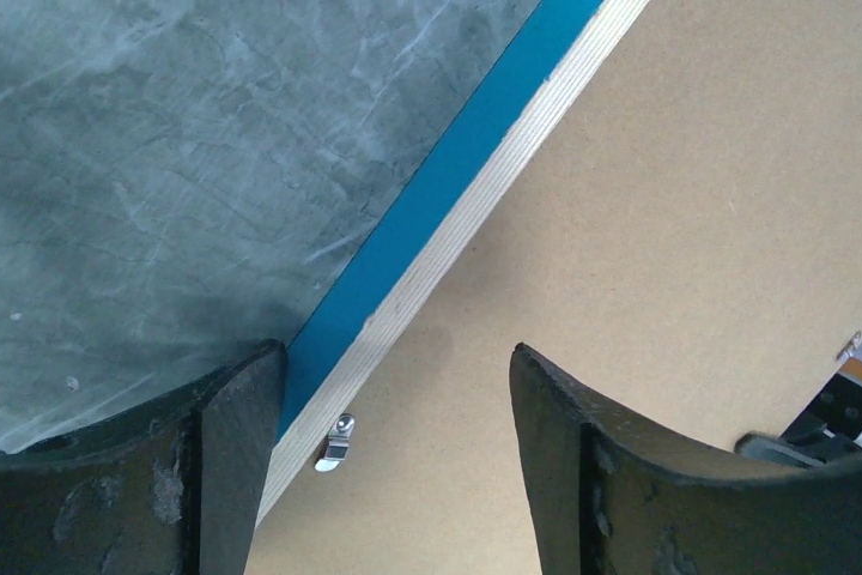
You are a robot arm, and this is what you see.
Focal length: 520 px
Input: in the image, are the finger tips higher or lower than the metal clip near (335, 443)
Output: higher
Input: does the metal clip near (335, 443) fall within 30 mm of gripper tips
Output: no
